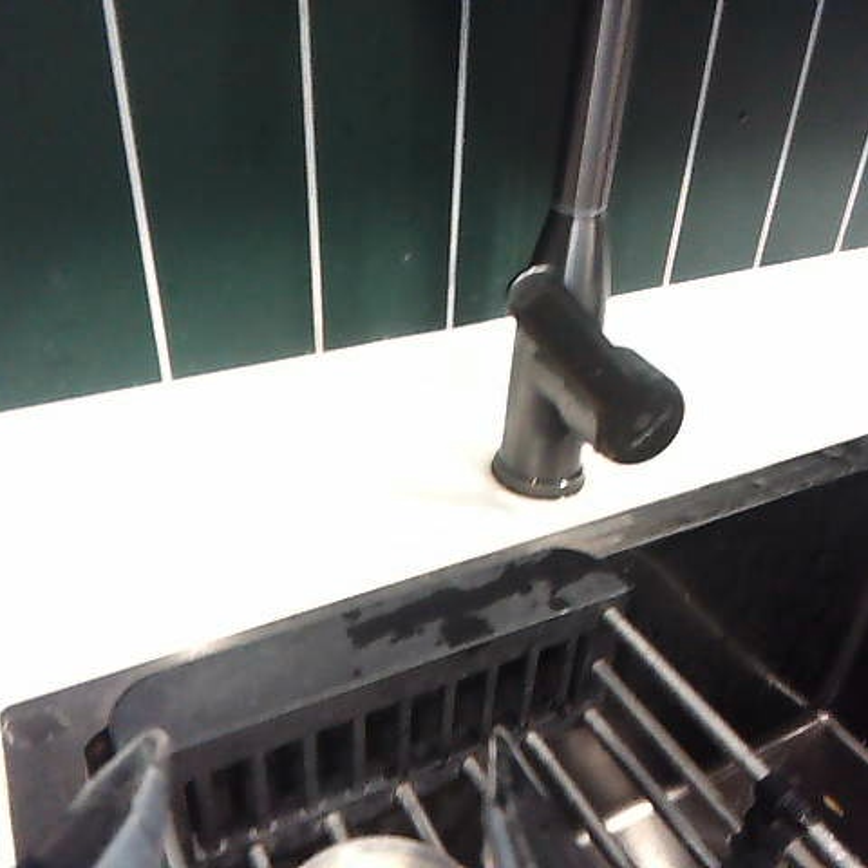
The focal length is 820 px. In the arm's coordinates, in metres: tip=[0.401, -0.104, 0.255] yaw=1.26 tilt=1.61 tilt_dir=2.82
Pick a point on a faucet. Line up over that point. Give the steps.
Faucet: at (581, 346)
Spot straight below the gripper: below the picture
Gap right in the picture ~ 0.080 m
Gap up in the picture ~ 0.259 m
Picture right, in the arm's axes = (cos(yaw), sin(yaw)) = (cos(1.26), sin(1.26)) = (0.306, 0.952)
Picture up, in the arm's axes = (-sin(yaw), cos(yaw)) = (-0.952, 0.306)
Move = gap right * picture right + gap up * picture up = 0.080 * (0.306, 0.952) + 0.259 * (-0.952, 0.306) = (-0.222, 0.155) m
New position = tip + move = (0.401, -0.104) + (-0.222, 0.155) = (0.179, 0.051) m
Distance to move = sqrt((-0.222)**2 + 0.155**2) = 0.271 m
Lined up to begin with (within 0.02 m)? 0.271 >= 0.02, so no
